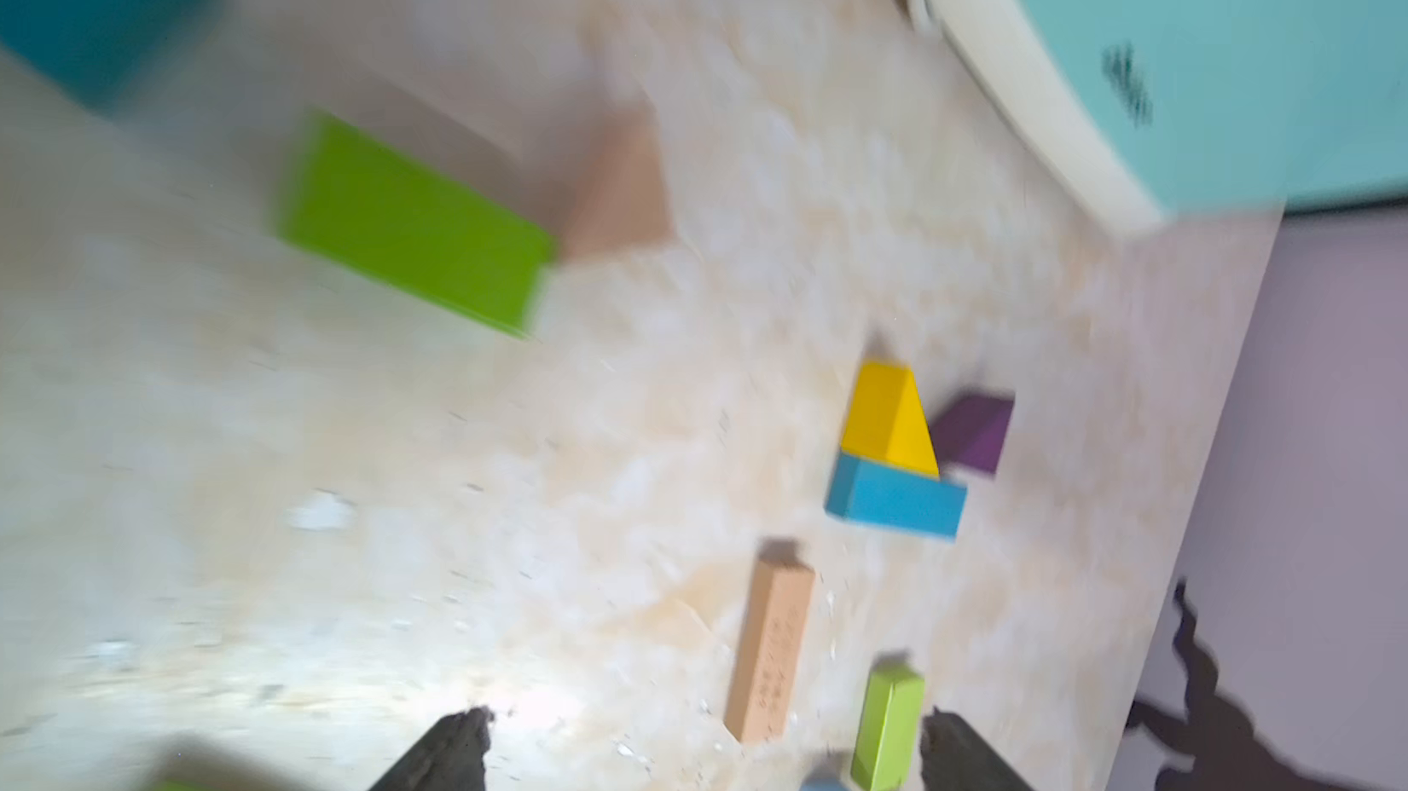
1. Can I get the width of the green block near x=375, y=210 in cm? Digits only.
2.8
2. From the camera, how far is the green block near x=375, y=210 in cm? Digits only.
13.6
